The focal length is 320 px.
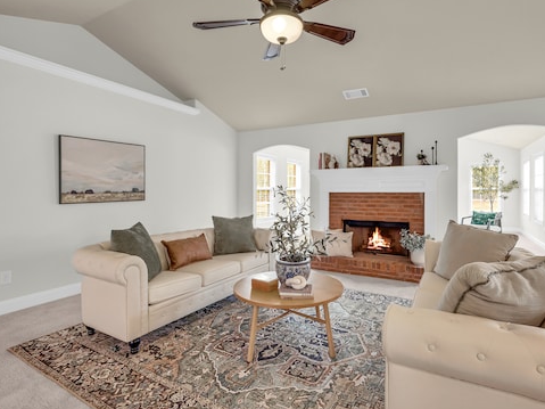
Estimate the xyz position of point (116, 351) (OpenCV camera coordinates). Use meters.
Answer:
(-1.17, 1.10, 2.56)

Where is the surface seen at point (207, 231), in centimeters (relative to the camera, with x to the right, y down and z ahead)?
(-77, 32, 397)

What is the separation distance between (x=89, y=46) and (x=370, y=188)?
4322 millimetres

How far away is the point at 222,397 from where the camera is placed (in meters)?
1.97

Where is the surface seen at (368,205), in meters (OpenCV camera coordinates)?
(1.52, 0.01, 5.00)

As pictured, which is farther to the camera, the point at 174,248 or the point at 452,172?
the point at 452,172

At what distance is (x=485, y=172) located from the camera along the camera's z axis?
8388mm

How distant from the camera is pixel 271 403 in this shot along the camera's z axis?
188 cm

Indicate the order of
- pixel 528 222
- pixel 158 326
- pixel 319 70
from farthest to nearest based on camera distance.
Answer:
pixel 528 222, pixel 319 70, pixel 158 326

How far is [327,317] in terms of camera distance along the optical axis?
7.86ft

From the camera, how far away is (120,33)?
4.10 meters

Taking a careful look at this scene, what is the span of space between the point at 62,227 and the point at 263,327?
8.98ft

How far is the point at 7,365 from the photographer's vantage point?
2.42m

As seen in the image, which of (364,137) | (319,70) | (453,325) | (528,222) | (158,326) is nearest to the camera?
(453,325)

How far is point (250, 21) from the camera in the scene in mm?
2249

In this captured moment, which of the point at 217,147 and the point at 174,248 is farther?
the point at 217,147

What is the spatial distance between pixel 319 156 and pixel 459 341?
4381mm

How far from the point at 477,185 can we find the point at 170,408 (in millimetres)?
9424

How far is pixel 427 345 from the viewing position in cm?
125

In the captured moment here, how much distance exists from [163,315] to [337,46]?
10.7 ft

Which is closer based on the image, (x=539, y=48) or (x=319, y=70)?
(x=539, y=48)

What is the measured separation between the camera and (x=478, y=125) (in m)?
4.13

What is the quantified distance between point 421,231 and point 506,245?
2.30 m
